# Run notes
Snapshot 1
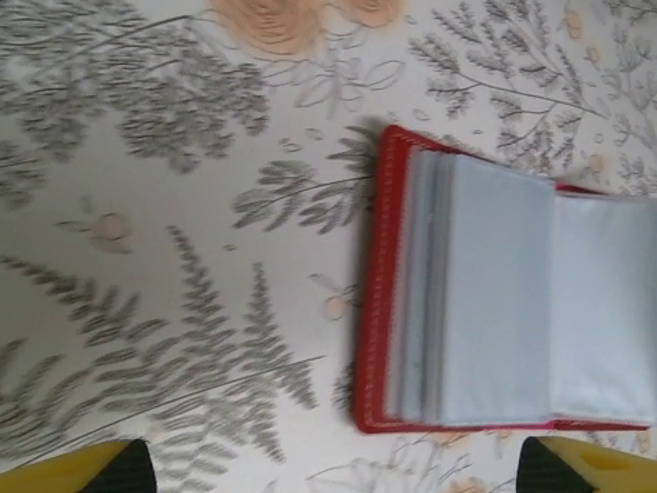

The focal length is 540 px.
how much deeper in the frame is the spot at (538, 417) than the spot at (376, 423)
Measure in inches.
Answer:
1.1 in, approximately.
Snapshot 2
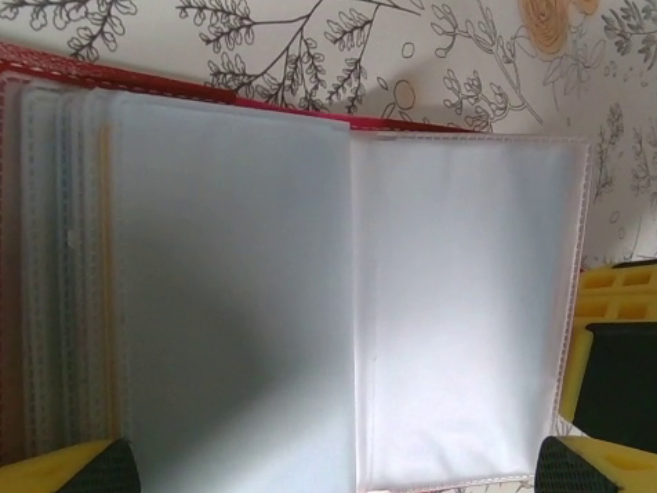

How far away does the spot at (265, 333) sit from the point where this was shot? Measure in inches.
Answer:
4.2 in from the camera.
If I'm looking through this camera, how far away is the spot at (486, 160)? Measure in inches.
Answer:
The camera is 5.0 in from the spot at (486, 160).
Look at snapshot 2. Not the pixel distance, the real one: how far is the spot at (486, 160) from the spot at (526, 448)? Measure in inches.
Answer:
The distance is about 3.1 in.
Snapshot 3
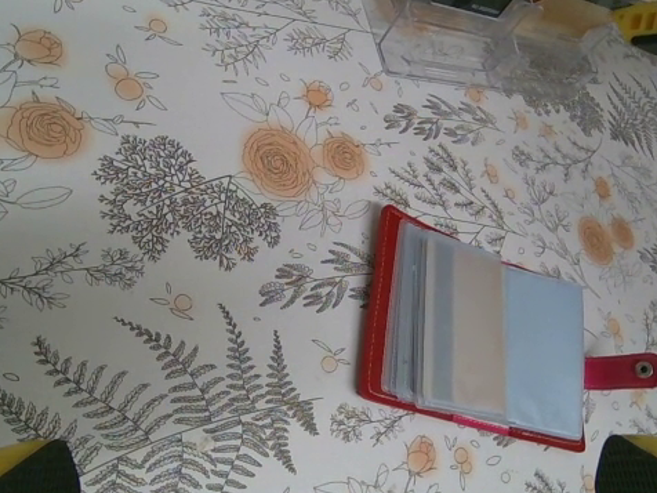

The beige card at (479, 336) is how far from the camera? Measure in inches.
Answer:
It's about 11.4 in away.
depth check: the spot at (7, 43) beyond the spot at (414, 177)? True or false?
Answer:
False
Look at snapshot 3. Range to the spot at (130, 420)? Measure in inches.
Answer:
I'd say 7.8 in.
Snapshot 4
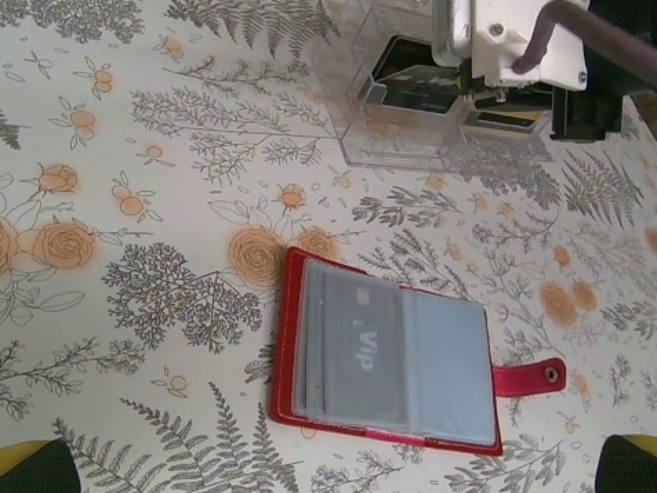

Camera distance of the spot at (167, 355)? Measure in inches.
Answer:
It's about 10.5 in away.
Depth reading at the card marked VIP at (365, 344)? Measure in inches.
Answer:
Close to 12.4 in.
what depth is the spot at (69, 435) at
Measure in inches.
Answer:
Maybe 9.1 in.
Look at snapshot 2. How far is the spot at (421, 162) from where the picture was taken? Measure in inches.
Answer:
Maybe 4.9 in.
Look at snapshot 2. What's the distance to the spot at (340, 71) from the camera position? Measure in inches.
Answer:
Estimated at 5.7 in.
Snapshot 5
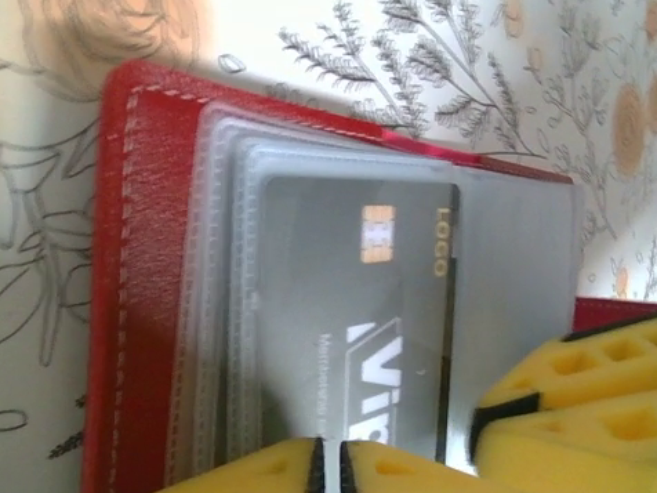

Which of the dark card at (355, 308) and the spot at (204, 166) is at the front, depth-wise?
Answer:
The spot at (204, 166) is closer.
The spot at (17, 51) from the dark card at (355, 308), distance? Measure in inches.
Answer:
roughly 2.7 in
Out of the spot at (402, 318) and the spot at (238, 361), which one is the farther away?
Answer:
The spot at (402, 318) is the farther one.
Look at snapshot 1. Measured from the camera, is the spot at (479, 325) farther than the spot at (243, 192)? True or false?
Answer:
True
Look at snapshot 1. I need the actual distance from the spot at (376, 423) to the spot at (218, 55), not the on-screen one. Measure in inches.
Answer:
They're about 5.0 in apart.
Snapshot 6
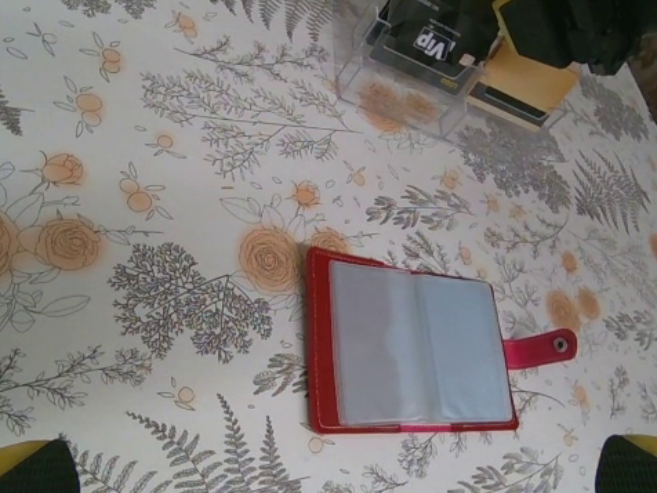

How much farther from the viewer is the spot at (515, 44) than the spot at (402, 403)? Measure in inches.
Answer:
2.2 in.
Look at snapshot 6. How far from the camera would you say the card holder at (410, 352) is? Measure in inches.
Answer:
Approximately 12.7 in.
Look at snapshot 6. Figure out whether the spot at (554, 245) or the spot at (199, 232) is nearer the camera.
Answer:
The nearer one is the spot at (199, 232).
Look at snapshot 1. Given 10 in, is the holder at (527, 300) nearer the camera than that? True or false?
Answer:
True
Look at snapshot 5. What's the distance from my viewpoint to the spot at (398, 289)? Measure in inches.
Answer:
Close to 4.4 in.
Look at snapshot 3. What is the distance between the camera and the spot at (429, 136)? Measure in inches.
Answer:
It's roughly 13.6 in from the lens.
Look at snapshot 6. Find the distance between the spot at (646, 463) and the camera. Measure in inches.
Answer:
3.1 in or so.
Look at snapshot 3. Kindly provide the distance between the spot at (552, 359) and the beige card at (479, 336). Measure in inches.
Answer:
It comes to 2.2 in.
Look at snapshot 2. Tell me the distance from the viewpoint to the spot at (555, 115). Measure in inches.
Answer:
About 8.7 in.
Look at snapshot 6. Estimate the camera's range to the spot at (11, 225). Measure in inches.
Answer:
9.5 in from the camera.
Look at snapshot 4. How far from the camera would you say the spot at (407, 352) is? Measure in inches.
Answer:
It's 12.9 in away.
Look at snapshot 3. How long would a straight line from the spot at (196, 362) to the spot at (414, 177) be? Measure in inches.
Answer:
Looks like 6.8 in.
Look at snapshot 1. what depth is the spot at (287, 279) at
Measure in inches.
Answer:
The camera is 6.7 in from the spot at (287, 279).
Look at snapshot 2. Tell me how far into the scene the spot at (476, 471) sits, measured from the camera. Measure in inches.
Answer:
5.6 in from the camera.
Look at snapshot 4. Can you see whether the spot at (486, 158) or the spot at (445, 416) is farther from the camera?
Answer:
The spot at (486, 158) is more distant.
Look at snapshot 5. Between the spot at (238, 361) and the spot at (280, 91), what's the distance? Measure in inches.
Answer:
roughly 2.0 in
